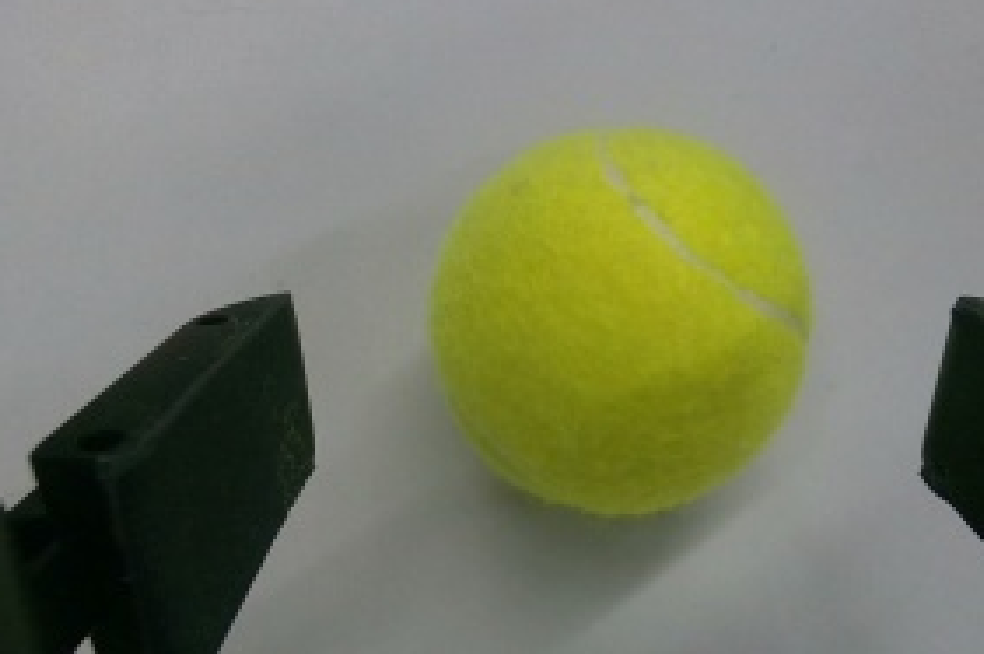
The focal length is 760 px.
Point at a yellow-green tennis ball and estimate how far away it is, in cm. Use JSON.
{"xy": [625, 316], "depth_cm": 10.5}
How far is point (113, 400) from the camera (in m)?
0.073
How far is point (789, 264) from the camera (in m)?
0.120
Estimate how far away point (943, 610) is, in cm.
15.9
